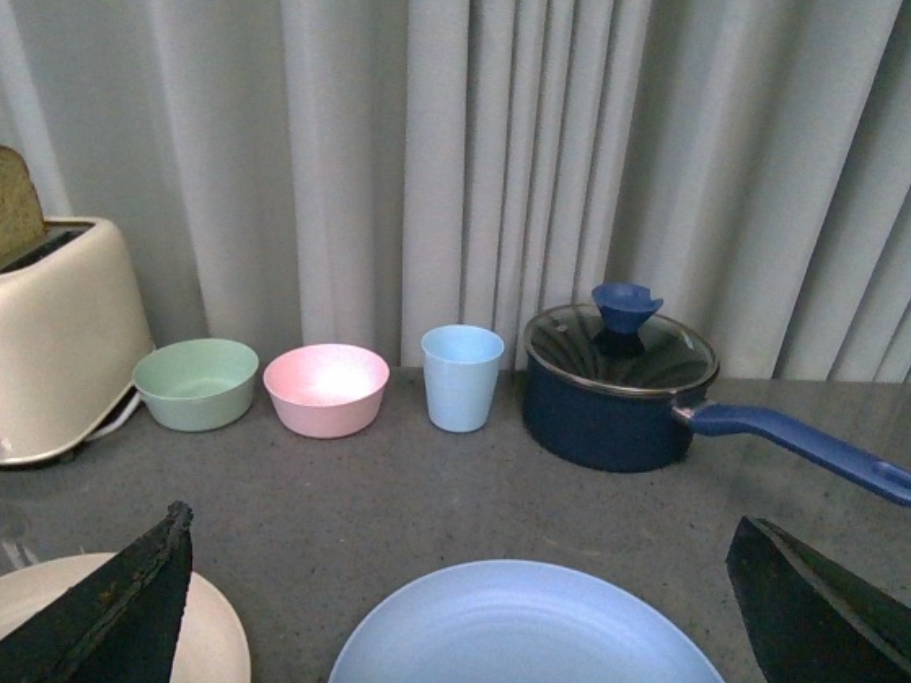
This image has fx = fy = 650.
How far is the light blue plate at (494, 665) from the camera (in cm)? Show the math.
True size ≈ 21.2 cm
Opposite edges: (334, 666), (711, 666)
Size in pixels = 711 - 334 = 377 px
Depth = focal length · true size / size in pixels = 650 · 21.2 / 377 = 36.6 cm
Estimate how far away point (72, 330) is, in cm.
54.2
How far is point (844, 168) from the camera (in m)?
0.590
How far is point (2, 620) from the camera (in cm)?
39.4
